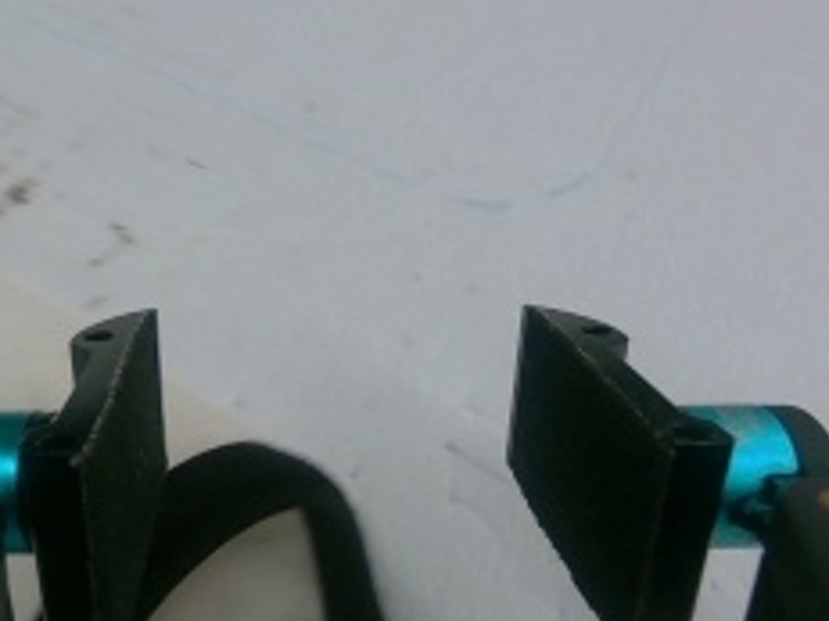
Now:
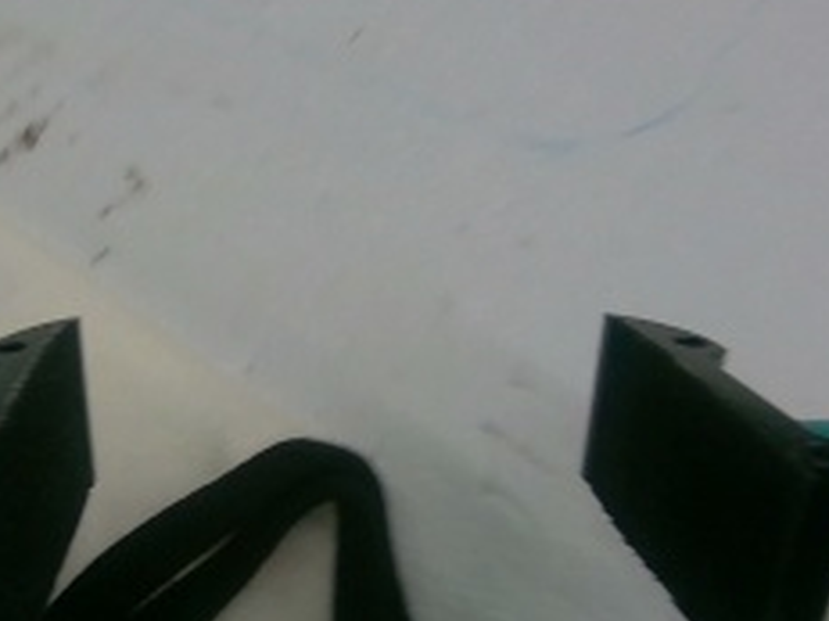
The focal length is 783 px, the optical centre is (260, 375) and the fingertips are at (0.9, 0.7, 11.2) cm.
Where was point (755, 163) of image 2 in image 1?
[657, 220]
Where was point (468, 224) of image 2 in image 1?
[421, 273]
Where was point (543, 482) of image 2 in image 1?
[498, 491]
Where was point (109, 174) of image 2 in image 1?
[96, 229]
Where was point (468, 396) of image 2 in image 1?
[431, 420]
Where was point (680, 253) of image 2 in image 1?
[599, 296]
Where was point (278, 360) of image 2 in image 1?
[263, 394]
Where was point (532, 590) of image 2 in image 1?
[495, 580]
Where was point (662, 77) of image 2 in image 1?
[578, 145]
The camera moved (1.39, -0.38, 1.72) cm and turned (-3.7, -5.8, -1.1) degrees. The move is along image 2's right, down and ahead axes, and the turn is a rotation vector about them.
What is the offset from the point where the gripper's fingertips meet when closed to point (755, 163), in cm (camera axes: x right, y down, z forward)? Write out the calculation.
Match in image 1: (657, 220)
Lens distortion: small, but the shift is too small to rely on once the turn is undone
Depth by eye ≈ 16.0 cm
Right of the camera = (x − centre x) × depth / focal length = (755 − 260) × 16.0 / 783 = 10.1 cm
Down from the camera = (y − centre y) × depth / focal length = (163 − 375) × 16.0 / 783 = -4.3 cm
From the fingertips = (right, down, depth) − fingertips = (10.1, -4.3, 16.0) − (0.9, 0.7, 11.2) = (9.2, -5.0, 4.8) cm
Between the fingers? no
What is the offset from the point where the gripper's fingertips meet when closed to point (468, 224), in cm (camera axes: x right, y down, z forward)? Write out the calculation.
Match in image 1: (421, 273)
Lens distortion: small
Without the rotation = (421, 273) rotated by (3.7, 5.8, 1.1) degrees = (510, 222)
Shift in x = 510 − 468 = 42 px
Pixels from centre = 510 − 260 = 250 px
Depth = (focal length × move right − pixels from centre × move ahead) / shift = (783 × 1.39 − 250 × 1.72) / 42 = (1088.37 − 430) / 42 = 658.37 / 42 = 15.7 cm
Right of the camera = (x − centre x) × depth / focal length = (468 − 260) × 15.7 / 783 = 4.2 cm
Down from the camera = (y − centre y) × depth / focal length = (224 − 375) × 15.7 / 783 = -3.0 cm
From the fingertips = (right, down, depth) − fingertips = (4.2, -3.0, 15.7) − (0.9, 0.7, 11.2) = (3.3, -3.7, 4.5) cm
Between the fingers? no
